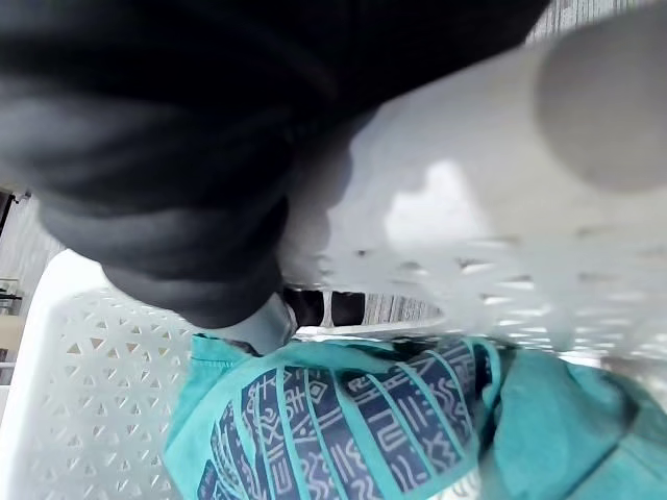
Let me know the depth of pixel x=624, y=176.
4.2 cm
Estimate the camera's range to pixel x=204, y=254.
5.8 cm
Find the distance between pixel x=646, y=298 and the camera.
6.7 cm
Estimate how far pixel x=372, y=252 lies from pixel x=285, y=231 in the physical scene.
2.1 cm
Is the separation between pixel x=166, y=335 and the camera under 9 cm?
no
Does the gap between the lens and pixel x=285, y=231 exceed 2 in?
yes
